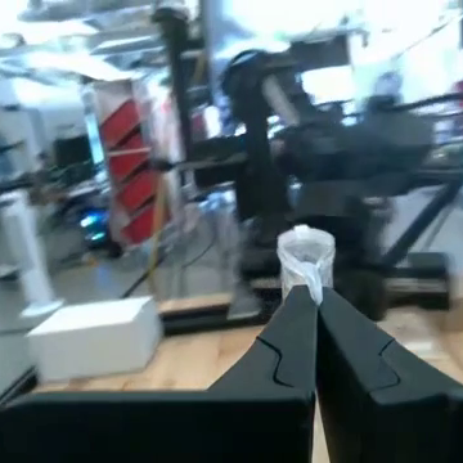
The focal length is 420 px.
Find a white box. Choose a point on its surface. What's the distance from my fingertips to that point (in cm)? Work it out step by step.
Where the fingertips would meet: pixel (315, 308), depth: about 11.0 cm
White box: pixel (95, 340), depth: about 59.4 cm
Ahead = object depth - fingertip depth = 59.4 - 11.0 = 48.4 cm
Right of the fingertips: about -27.0 cm
Down from the fingertips: about 13.1 cm
Total distance = sqrt(ahead^2 + right^2 + down^2) = sqrt(48.4^2 + (-27.0)^2 + 13.1^2) = 56.9 cm
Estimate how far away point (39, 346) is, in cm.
59.4
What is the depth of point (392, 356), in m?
0.07
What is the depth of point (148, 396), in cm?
3.5
